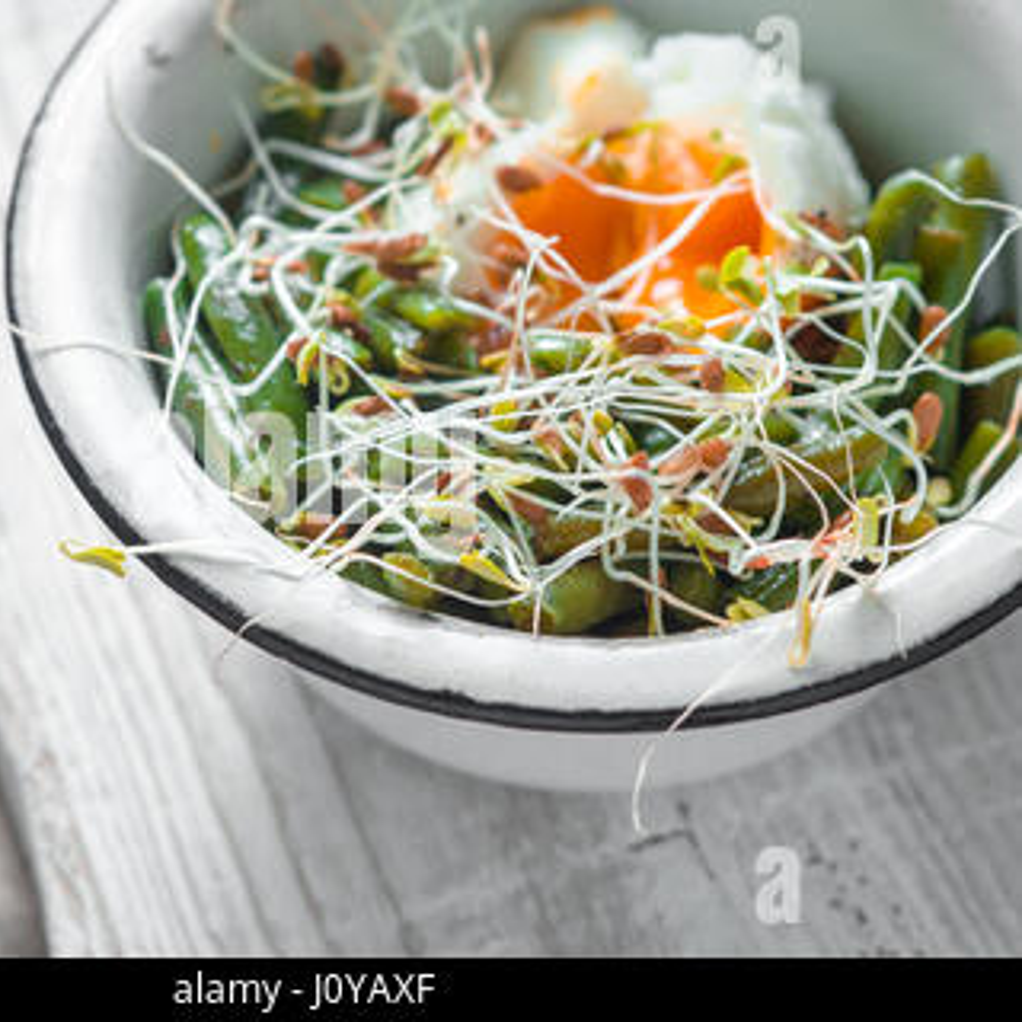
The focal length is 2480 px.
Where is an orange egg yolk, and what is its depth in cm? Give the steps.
Position in the image: (643, 221)
Edge pixels: (518, 215), (764, 221)
Size in pixels = √((764 - 518)² + (221 - 215)²) = 246 px
True size ≈ 3.2 cm
Distance from the camera = focal length × true size / size in pixels = 2480 × 3.2 / 246 = 32.3 cm
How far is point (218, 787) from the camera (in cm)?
34.4
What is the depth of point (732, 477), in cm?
29.7
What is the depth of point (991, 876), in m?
0.330
